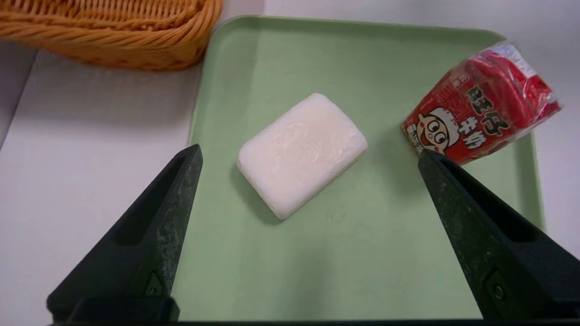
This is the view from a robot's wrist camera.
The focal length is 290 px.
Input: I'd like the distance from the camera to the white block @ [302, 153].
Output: Roughly 20.9 cm
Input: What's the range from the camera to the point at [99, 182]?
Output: Roughly 24.0 cm
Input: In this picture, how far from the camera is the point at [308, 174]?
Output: Roughly 20.5 cm
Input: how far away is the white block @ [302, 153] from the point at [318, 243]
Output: Roughly 6.9 cm
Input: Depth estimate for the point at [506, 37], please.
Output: Roughly 25.9 cm
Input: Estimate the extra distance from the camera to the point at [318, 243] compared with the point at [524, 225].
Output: Roughly 13.8 cm
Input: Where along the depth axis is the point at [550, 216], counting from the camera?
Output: Roughly 21.8 cm
